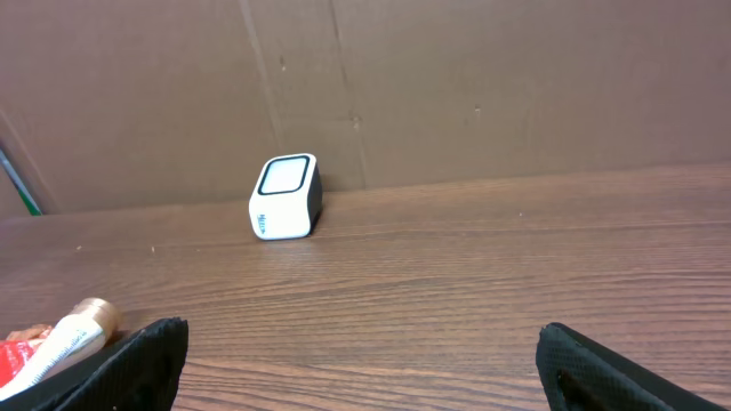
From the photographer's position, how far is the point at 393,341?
0.331m

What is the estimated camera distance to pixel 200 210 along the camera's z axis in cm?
70.6

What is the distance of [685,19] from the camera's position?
0.459m

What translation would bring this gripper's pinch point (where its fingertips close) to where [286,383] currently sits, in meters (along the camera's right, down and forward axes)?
(-0.064, 0.117, 0.216)

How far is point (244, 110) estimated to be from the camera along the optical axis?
651 millimetres

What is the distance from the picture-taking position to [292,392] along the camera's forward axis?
0.989 feet

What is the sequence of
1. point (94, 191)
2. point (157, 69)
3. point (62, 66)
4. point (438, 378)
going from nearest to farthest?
point (438, 378) → point (157, 69) → point (62, 66) → point (94, 191)

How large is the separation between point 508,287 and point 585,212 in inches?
7.00

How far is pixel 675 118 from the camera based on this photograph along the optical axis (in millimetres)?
508

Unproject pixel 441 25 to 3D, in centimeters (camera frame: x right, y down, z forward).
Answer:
(11.3, -25.3, 52.3)

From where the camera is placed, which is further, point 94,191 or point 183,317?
point 94,191

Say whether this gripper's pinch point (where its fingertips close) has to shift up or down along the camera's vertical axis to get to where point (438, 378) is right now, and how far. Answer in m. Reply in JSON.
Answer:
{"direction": "down", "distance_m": 0.103}

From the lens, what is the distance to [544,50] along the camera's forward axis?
1.668 feet

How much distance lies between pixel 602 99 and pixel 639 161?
0.369 feet

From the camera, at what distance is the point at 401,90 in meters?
0.576

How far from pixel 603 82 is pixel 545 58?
8.7cm

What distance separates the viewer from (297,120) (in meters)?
0.636

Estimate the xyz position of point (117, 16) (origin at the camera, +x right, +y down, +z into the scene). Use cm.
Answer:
(-42.0, -32.1, 62.8)

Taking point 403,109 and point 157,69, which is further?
point 157,69

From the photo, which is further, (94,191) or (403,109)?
(94,191)

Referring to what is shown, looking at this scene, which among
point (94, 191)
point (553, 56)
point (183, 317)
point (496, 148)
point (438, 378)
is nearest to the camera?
point (438, 378)

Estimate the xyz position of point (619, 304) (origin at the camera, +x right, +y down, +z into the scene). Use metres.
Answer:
(0.226, 0.088, 0.322)

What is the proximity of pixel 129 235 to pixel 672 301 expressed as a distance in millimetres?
764

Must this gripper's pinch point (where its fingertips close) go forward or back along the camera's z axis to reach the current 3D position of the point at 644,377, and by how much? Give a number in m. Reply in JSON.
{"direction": "back", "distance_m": 0.031}

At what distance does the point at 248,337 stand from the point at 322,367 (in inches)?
3.69

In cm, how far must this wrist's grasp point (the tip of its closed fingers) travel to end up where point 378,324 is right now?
27.1
